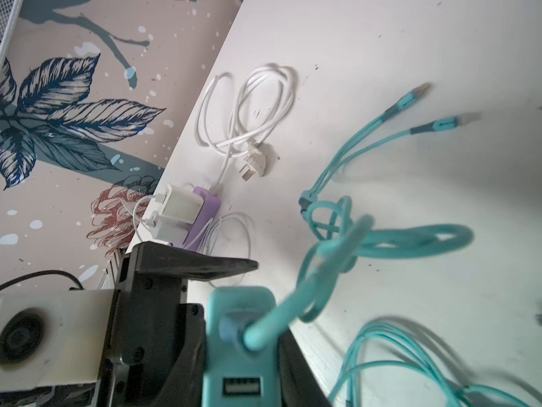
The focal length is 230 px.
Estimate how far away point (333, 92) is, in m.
0.292
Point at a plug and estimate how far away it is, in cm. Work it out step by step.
Location: (255, 158)
Edge pixels: (249, 179), (260, 151)
Apparent size = √((260 − 249)² + (179 − 151)²) = 30 px
True size ≈ 4.2 cm
Distance from the camera = focal length × true size ÷ apparent size = 230 × 4.2 ÷ 30 = 32.2 cm
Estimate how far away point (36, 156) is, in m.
0.494
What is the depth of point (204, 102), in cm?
52.1
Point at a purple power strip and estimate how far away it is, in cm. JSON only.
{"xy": [212, 201], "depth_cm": 38.5}
